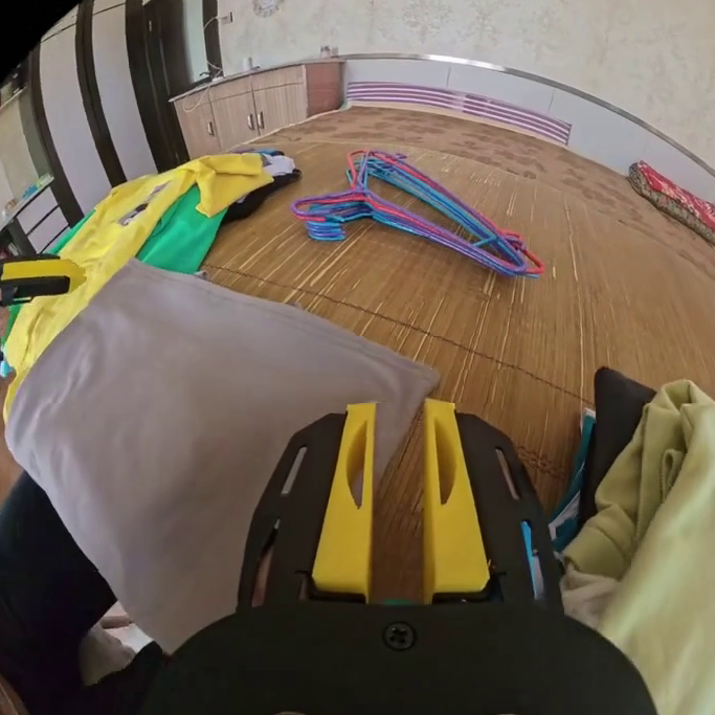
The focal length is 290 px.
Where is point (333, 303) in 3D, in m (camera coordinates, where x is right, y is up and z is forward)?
(-0.034, 0.077, 0.415)

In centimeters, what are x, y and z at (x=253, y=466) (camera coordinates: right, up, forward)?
(-10.0, -9.8, 25.6)

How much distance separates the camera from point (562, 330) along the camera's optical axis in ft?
1.25

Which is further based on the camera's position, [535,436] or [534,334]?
[534,334]

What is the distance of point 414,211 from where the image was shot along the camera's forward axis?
1.944ft

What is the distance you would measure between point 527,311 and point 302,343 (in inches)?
13.13

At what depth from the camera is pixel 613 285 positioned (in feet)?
1.53

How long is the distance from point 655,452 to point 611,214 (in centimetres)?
110.3

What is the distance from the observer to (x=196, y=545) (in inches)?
8.20

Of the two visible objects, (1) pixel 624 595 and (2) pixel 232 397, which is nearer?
(1) pixel 624 595

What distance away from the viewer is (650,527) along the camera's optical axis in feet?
0.26

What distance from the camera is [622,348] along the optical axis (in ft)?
1.18

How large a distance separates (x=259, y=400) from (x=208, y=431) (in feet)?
0.20

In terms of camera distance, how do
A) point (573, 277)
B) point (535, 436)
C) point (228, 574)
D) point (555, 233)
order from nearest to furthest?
1. point (228, 574)
2. point (535, 436)
3. point (573, 277)
4. point (555, 233)

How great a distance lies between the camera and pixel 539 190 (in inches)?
30.03

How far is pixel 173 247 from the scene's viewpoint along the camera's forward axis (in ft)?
1.62

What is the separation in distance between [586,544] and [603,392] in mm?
148

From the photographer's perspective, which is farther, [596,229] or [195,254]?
[596,229]

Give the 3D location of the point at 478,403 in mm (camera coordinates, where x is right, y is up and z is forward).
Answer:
(137, -50, 310)

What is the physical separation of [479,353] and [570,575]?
281 mm

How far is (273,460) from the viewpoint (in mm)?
260

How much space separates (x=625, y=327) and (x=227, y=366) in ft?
2.09

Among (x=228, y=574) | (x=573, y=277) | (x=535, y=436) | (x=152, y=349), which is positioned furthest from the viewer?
(x=573, y=277)
